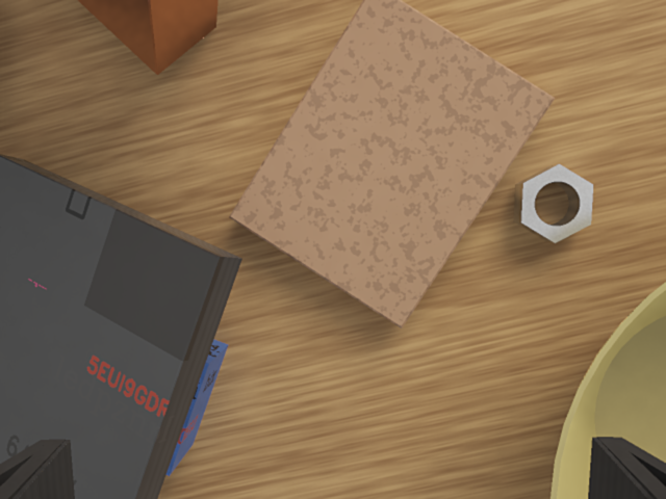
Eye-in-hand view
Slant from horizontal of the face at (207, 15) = 90 degrees
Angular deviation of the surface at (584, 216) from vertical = 89 degrees
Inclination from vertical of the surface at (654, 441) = 90 degrees
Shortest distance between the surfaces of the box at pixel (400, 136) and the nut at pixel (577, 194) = 0.8 centimeters
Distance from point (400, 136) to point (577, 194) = 7.0 centimeters
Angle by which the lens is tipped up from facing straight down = 6 degrees
